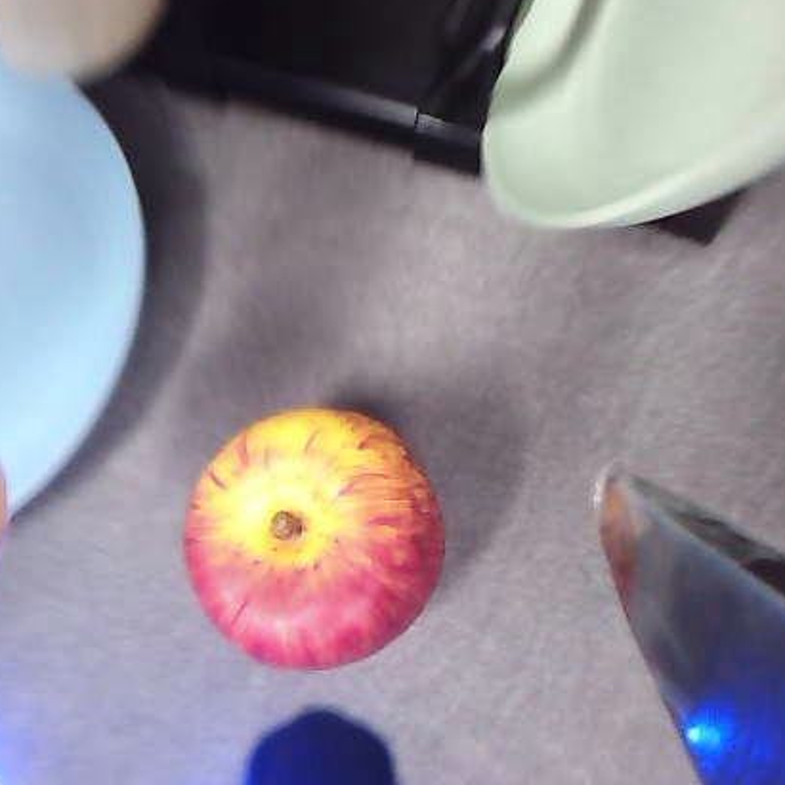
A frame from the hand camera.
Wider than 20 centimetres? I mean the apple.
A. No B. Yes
A
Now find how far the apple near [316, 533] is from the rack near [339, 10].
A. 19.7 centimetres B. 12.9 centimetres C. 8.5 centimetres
A
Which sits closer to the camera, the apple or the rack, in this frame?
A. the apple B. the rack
A
